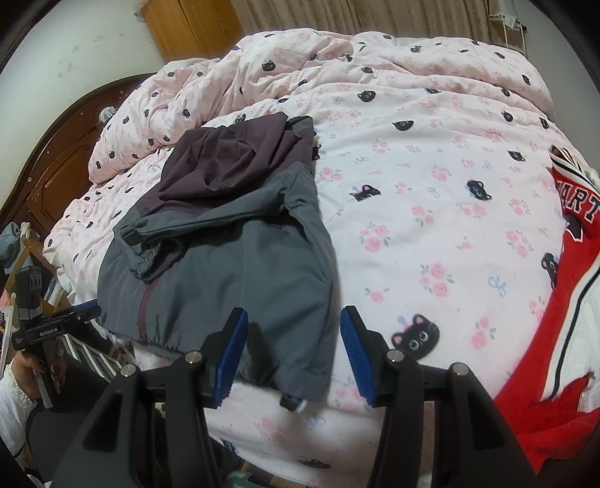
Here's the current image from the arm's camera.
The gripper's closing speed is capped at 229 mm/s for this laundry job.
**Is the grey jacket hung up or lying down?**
The grey jacket is lying down on the bed.

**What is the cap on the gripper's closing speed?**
229 mm/s

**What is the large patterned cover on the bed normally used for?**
Keeping warm while sleeping

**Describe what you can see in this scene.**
A bed with a light pink quilt, patterned with flowers and black cat faces, fills most of the view. A dark grey and purplish garment lies on it, and a red, white and black garment is at the right edge. Black gripper fingers with blue pads are in the foreground, and a hand holding another black device shows at the lower left.

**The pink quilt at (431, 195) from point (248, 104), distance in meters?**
Approx. 0.541 m.

